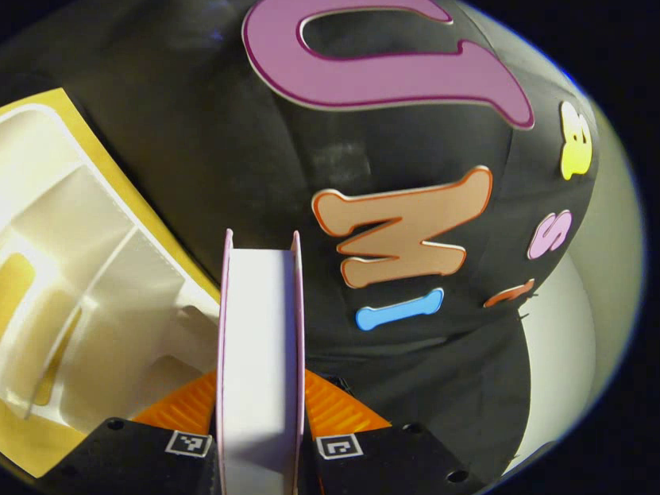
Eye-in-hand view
Camera-to-surface at (250, 336) range?
=> approx. 4.0 inches
Compute the depth of the book at (260, 369) in camera coordinates.
=> approx. 3.7 inches
distance camera the surface at (218, 200)
=> approx. 12.6 inches
distance camera the surface at (206, 402)
=> approx. 3.2 inches
What's the depth to the surface at (240, 289)?
=> approx. 4.4 inches
How much distance separates the camera from the surface at (341, 141)?
=> approx. 10.3 inches
Please tell me the depth of the surface at (334, 144) as seen from the camera.
=> approx. 10.4 inches
The surface at (326, 254) is how far from the camera?
=> approx. 17.4 inches
